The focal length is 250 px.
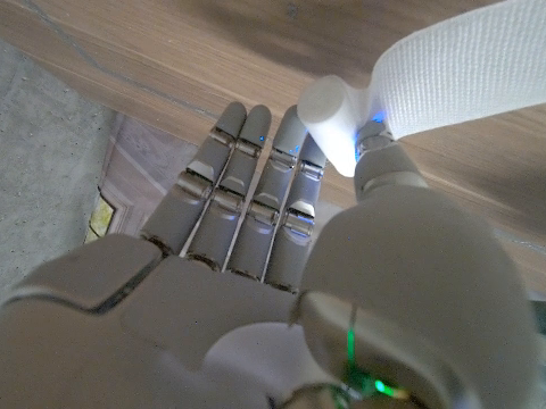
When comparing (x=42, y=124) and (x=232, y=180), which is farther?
(x=42, y=124)

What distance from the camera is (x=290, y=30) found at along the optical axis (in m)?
0.149

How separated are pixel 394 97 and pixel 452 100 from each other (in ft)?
0.072

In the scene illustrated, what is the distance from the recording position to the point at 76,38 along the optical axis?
276 millimetres

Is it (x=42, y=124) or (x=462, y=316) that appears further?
(x=42, y=124)

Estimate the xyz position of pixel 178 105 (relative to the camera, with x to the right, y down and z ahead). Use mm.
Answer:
(-137, -131, 358)

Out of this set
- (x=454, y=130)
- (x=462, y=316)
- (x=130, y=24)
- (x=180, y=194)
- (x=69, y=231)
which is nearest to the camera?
(x=462, y=316)

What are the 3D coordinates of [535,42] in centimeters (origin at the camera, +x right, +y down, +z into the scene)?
(9.0, -5.1, 9.5)

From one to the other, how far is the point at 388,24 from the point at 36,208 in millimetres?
763

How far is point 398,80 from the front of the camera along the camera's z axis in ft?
0.359

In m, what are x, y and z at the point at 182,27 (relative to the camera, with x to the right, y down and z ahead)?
(-0.067, -0.120, 0.186)

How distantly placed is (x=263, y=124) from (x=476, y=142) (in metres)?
0.151

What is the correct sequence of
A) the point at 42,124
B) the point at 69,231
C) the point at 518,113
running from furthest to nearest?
1. the point at 69,231
2. the point at 42,124
3. the point at 518,113

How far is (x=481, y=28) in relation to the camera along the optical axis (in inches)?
3.79

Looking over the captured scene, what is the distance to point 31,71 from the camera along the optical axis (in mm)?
456

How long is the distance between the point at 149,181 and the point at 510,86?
2.020ft

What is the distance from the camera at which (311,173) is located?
123 mm

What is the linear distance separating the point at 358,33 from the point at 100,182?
0.663 m

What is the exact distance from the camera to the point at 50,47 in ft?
1.102

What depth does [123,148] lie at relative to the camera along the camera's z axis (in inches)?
23.40

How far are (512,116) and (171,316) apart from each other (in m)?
0.191

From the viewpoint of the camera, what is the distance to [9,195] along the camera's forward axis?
0.495 meters

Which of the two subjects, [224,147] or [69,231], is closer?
[224,147]
